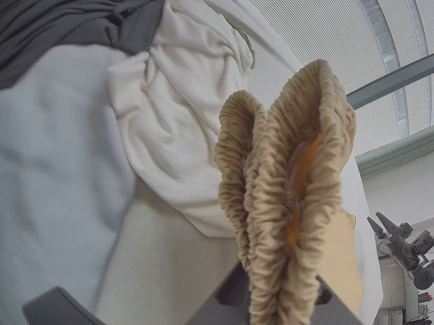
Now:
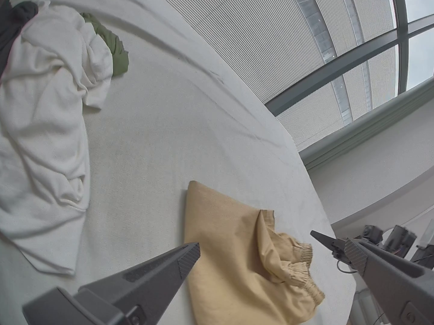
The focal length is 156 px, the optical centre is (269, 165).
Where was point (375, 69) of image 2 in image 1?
out of view
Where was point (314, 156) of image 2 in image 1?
[369, 163]
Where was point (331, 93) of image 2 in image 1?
[390, 104]
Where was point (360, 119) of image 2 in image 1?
[418, 133]
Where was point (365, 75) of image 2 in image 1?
[427, 88]
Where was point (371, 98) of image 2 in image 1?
[431, 114]
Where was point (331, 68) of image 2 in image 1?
[394, 78]
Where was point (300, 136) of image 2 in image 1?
[357, 142]
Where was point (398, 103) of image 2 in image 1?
out of view
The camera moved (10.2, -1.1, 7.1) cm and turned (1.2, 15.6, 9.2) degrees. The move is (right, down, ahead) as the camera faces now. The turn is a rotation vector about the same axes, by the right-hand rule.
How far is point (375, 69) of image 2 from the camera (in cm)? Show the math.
Same point in image 1: out of view, so can't triangulate
Depth ≈ 126.6 cm
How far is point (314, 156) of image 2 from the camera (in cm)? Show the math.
Same point in image 1: (369, 163)
Lens distortion: too large to triangulate
Depth ≈ 182.4 cm
